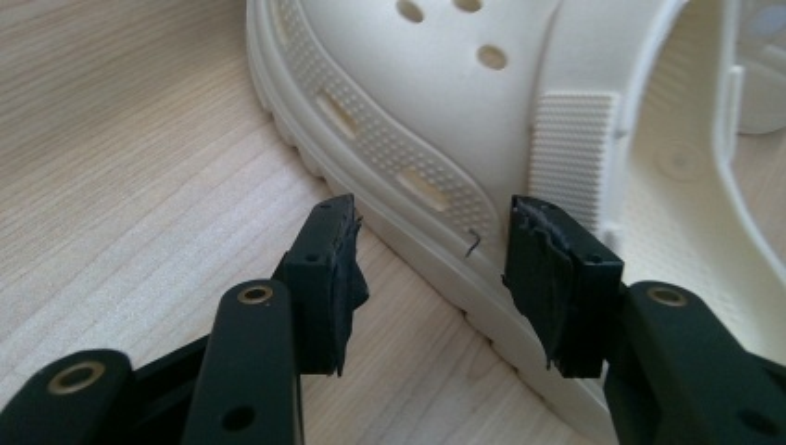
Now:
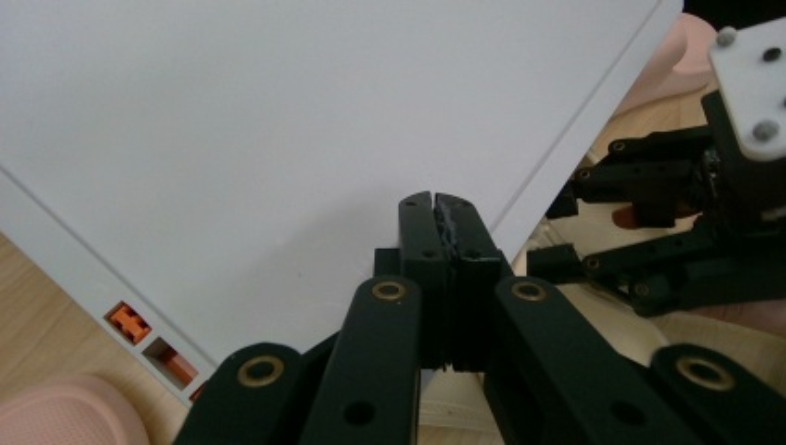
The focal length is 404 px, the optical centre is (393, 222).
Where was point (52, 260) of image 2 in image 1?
out of view
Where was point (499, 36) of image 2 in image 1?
out of view
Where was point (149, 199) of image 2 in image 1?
out of view
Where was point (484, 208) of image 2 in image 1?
moved
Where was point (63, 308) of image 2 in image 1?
out of view
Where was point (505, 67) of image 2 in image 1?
out of view
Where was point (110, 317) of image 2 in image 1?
out of view
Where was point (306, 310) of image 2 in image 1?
out of view
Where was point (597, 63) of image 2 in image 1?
out of view
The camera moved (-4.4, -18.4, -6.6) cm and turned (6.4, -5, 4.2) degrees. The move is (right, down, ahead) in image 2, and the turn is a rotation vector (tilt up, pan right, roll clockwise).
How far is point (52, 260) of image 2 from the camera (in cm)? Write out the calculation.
In image 1: out of view, so can't triangulate
Estimated depth ~ 9.1 cm
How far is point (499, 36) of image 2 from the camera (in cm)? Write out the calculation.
In image 1: out of view, so can't triangulate
Estimated depth ~ 14.8 cm
